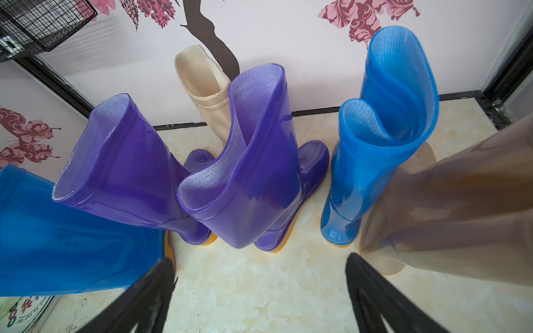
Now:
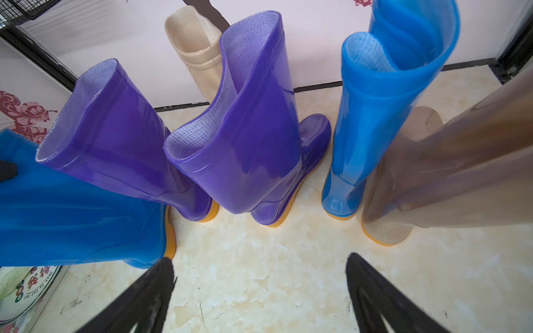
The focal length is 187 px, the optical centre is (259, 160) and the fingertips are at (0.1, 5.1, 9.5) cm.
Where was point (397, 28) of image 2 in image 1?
[387, 91]
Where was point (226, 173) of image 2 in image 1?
[234, 216]
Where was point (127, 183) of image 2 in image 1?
[134, 214]
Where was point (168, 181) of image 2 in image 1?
[171, 208]
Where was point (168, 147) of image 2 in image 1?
[181, 193]
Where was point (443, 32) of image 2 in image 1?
[426, 103]
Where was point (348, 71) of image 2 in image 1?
[344, 137]
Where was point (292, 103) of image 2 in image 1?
[291, 132]
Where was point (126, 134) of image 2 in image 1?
[135, 167]
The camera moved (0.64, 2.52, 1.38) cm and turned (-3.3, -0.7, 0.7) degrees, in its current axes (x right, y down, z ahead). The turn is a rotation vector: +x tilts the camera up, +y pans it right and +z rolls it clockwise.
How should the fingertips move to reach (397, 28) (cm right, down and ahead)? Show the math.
Same point in image 1: (387, 91)
Lens distortion: small
Corrected for the turn = (387, 91) rotated by (3.3, 0.7, -0.7) degrees = (393, 76)
Disparity in y = 76 - 28 = 48 px
Pixels from centre = 76 - 160 = -84 px
Depth = (focal length × move down - pixels from centre × move ahead) / disparity = (187 × 2.52 - (-84) × 1.38) / 48 = (471.24 - (-115.92)) / 48 = 587.16 / 48 = 12.2 cm
Right of the camera ≈ 9.1 cm
Down from the camera ≈ -8.0 cm
Offset = (right, down, depth) - fingertips = (9.1, -8.0, 12.2) - (0.1, 5.1, 9.5) = (9.0, -13.1, 2.7) cm
Between the fingers? no
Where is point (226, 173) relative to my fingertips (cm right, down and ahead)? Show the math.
Same point in image 1: (234, 216)
Lens distortion: small, but non-square pixels can throw off triangulation
Depth by eye ≈ 14.1 cm
Right of the camera = (x - centre x) × depth / focal length = (226 - 259) × 14.1 / 187 = -2.5 cm
Down from the camera = (y - centre y) × depth / focal length = (173 - 160) × 14.1 / 187 = 1.0 cm
Offset = (right, down, depth) - fingertips = (-2.5, 1.0, 14.1) - (0.1, 5.1, 9.5) = (-2.6, -4.1, 4.6) cm
Between the fingers? no
